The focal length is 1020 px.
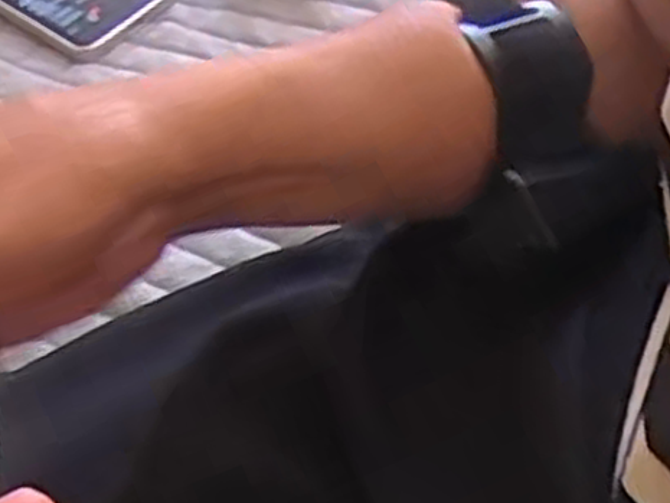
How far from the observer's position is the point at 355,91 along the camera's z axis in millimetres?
296

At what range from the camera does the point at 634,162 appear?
0.329 meters

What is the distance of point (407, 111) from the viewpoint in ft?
0.991

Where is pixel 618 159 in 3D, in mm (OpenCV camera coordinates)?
(88, -29, 330)

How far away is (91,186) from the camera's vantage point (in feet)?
0.765

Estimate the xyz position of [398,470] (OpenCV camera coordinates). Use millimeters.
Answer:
(17, 62, 297)

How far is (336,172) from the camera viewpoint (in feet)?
0.984

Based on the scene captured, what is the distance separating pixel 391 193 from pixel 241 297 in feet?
0.262

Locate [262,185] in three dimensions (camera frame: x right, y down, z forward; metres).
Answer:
(-0.020, -0.019, 0.287)

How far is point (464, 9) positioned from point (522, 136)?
4.5 cm

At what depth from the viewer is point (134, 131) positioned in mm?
244

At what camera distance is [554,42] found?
32.8 cm

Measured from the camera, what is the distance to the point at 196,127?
0.259 meters

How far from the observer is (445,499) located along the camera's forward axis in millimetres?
291
